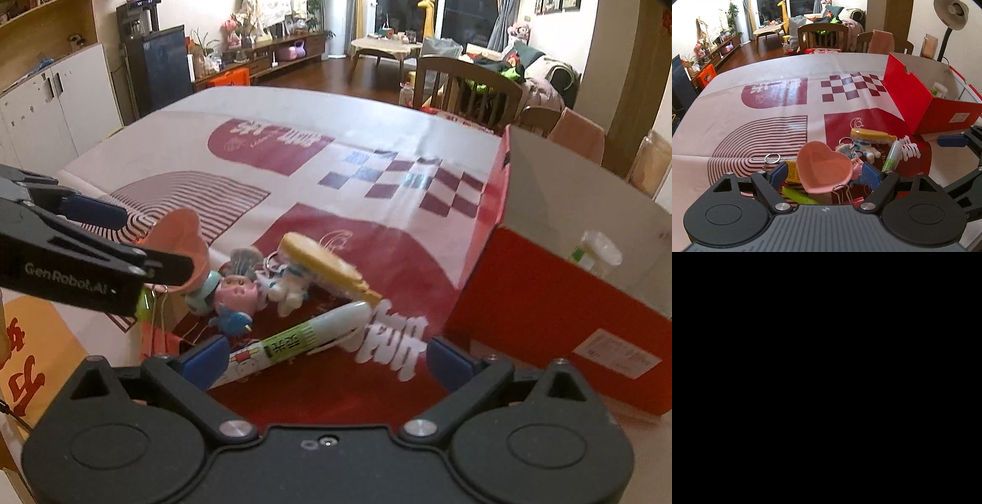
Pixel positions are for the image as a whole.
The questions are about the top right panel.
Determine whether the pink heart-shaped dish at (823, 168) is narrower than 40 millimetres.
=> no
